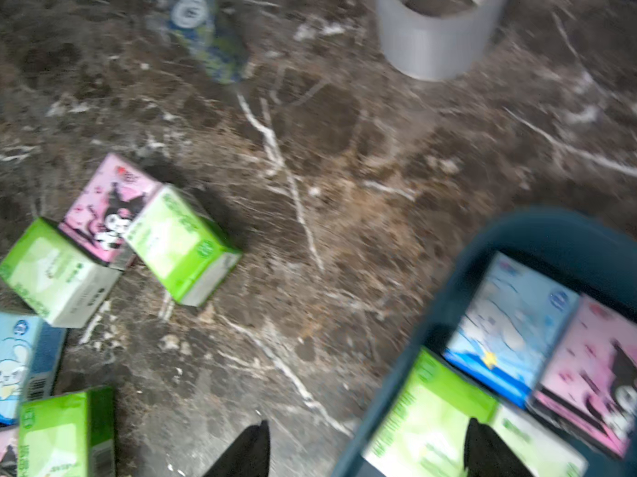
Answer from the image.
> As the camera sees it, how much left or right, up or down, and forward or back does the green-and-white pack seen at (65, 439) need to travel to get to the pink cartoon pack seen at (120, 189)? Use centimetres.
right by 1.7 cm, up by 16.6 cm and forward by 2.8 cm
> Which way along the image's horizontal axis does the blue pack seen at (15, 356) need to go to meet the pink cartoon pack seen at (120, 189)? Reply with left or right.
right
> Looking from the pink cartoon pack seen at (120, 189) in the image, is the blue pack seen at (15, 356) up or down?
down
